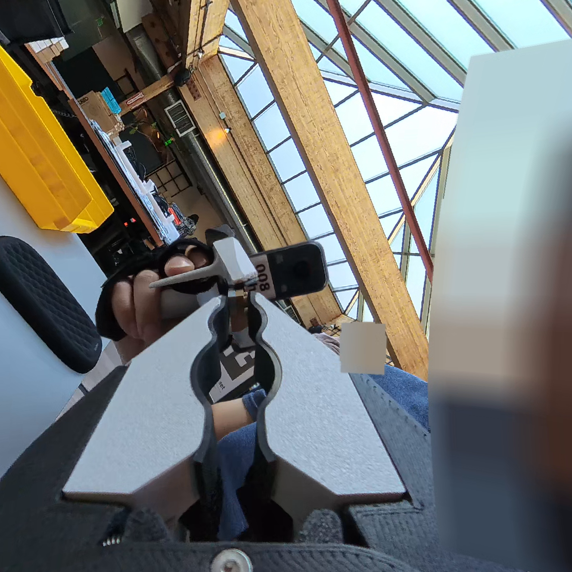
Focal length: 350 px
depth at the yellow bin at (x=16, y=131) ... 51.9cm
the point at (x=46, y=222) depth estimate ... 54.6cm
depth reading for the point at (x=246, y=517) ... 29.8cm
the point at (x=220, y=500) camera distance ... 31.1cm
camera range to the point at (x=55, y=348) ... 35.4cm
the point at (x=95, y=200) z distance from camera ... 73.7cm
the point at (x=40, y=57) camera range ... 300.3cm
